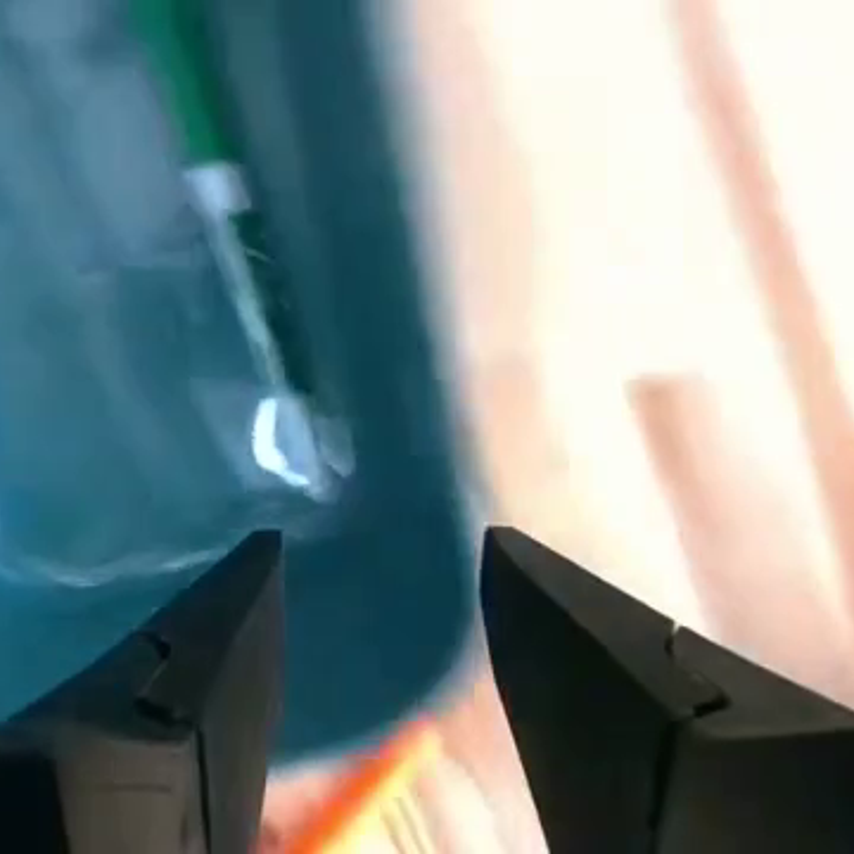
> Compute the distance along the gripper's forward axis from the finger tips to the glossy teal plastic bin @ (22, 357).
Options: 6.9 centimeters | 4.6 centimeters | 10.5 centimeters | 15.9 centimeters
10.5 centimeters
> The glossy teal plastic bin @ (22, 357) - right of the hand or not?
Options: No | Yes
No
